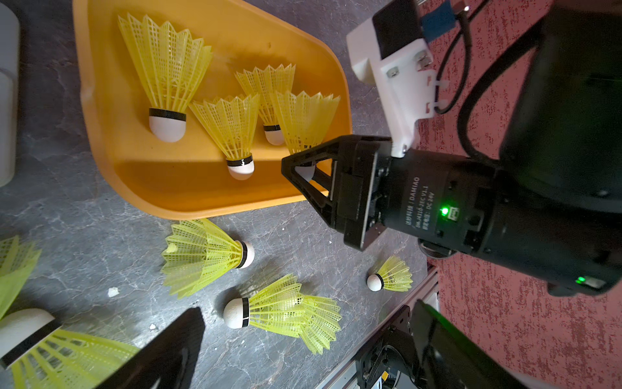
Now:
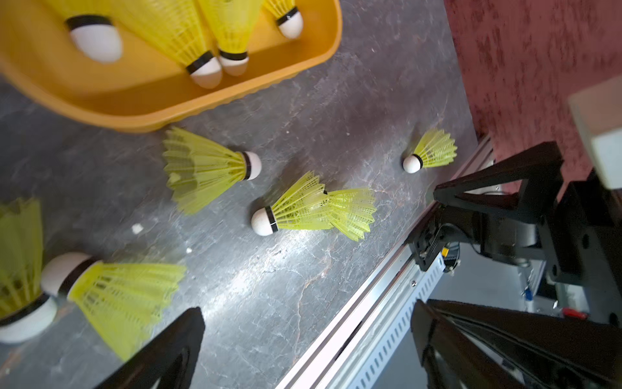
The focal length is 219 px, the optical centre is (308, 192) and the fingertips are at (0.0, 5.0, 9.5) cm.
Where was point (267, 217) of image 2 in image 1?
[242, 310]
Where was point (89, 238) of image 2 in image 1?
[59, 292]
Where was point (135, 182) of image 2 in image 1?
[134, 244]
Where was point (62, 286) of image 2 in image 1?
[9, 353]
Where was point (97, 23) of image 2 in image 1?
[175, 118]
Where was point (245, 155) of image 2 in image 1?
[244, 245]
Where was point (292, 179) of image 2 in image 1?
[273, 273]
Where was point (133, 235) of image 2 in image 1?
[106, 299]
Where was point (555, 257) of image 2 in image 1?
out of view
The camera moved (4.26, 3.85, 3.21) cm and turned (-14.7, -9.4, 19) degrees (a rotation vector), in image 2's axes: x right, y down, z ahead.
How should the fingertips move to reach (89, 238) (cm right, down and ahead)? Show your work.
Match in image 1: (59, 292)
Lens distortion: small
Without the rotation = (59, 292) rotated by (14.7, 9.4, -19) degrees = (174, 274)
Disparity in x = 174 − 89 = 85 px
Pixels from centre = 174 − 308 = -134 px
Depth = (focal length × move right − pixels from centre × move ahead) / disparity = (219 × 4.26 − (-134) × 3.21) / 85 = (932.94 − (-430.14)) / 85 = 1363.08 / 85 = 16.0 cm
Right of the camera ≈ -16.1 cm
Down from the camera ≈ 3.1 cm
Offset = (right, down, depth) − fingertips = (-16.1, 3.1, 16.0) − (0.0, 5.0, 9.5) = (-16.1, -1.9, 6.5) cm
Would closing now pinch that exact spot? no
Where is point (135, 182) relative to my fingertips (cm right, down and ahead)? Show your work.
Match in image 1: (134, 244)
Lens distortion: small
Without the rotation = (134, 244) rotated by (14.7, 9.4, -19) degrees = (206, 226)
Disparity in x = 206 − 135 = 71 px
Pixels from centre = 206 − 308 = -102 px
Depth = (focal length × move right − pixels from centre × move ahead) / disparity = (219 × 4.26 − (-102) × 3.21) / 71 = (932.94 − (-327.42)) / 71 = 1260.36 / 71 = 17.8 cm
Right of the camera = (x − centre x) × depth / focal length = (135 − 308) × 17.8 / 219 = -14.1 cm
Down from the camera = (y − centre y) × depth / focal length = (182 − 192) × 17.8 / 219 = -0.8 cm
Offset = (right, down, depth) − fingertips = (-14.1, -0.8, 17.8) − (0.0, 5.0, 9.5) = (-14.1, -5.8, 8.3) cm
Would closing now pinch that exact spot? no
